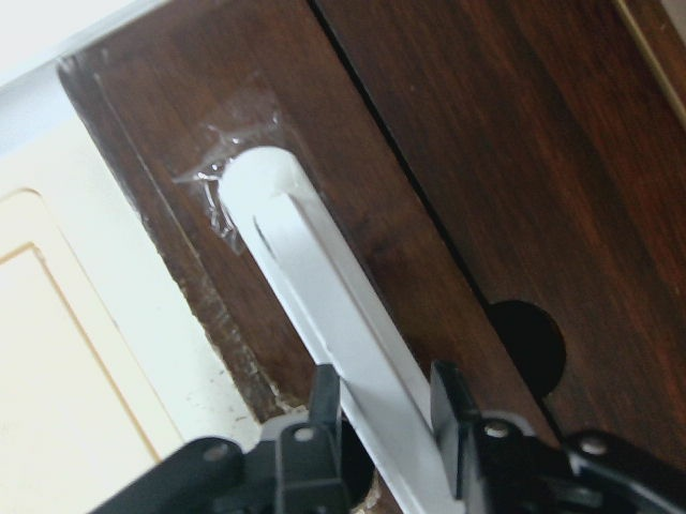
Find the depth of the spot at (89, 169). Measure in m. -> approximately 0.181 m
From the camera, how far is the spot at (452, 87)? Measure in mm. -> approximately 185 mm
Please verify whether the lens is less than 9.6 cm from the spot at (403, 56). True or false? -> false
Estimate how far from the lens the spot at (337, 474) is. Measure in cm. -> approximately 9.1 cm
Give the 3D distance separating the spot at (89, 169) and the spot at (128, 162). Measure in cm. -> approximately 1.6 cm
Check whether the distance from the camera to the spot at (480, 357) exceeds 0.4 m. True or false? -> false
